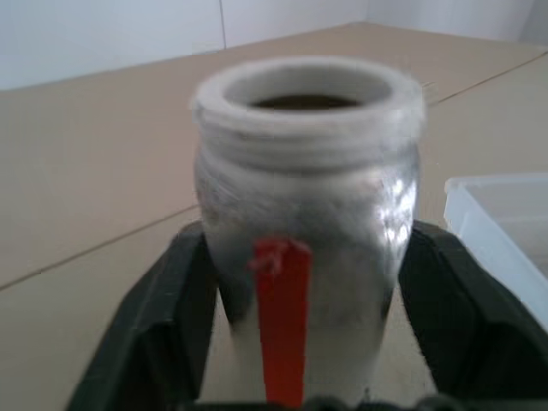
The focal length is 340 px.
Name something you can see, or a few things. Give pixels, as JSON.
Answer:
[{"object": "label", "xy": [282, 316]}]

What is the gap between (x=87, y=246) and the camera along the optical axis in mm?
182

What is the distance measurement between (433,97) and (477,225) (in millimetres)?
283

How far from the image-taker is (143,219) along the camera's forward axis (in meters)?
0.20

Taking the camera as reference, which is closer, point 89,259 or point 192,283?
point 192,283

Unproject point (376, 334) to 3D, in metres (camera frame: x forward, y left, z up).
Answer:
(0.083, -0.025, -0.031)

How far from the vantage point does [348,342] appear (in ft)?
0.24

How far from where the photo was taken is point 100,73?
49.0 centimetres

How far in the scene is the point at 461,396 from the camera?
65 mm

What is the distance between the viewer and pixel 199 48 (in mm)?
569

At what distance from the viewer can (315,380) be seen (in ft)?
0.26

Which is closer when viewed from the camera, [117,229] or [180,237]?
[180,237]

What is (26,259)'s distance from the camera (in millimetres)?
175

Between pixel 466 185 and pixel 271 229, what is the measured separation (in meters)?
0.12

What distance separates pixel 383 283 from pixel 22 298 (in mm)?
164

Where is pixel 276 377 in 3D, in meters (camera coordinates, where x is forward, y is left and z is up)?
(0.077, 0.000, -0.039)

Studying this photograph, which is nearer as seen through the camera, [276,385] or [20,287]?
[276,385]

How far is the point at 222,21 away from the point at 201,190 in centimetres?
60.0
